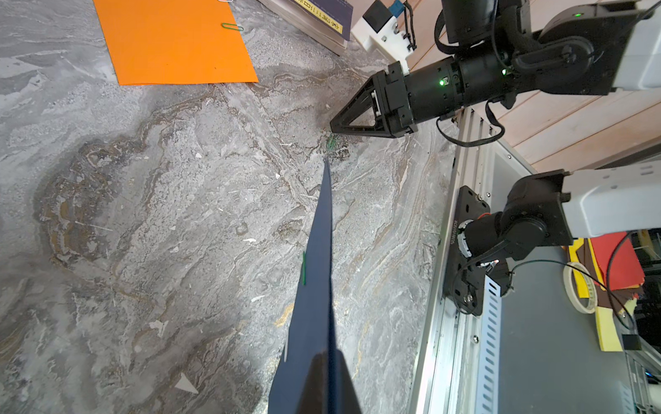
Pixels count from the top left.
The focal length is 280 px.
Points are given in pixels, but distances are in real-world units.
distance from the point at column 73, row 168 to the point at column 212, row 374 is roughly 8 inches
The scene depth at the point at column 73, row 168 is 9 inches.
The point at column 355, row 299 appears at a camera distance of 13 inches.
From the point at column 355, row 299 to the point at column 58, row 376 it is 10 inches.
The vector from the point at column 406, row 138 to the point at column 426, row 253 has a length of 7 inches.
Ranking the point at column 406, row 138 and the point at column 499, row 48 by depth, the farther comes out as the point at column 406, row 138.
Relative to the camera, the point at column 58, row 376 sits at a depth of 8 inches.
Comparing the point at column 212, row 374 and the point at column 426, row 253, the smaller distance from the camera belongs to the point at column 212, row 374.
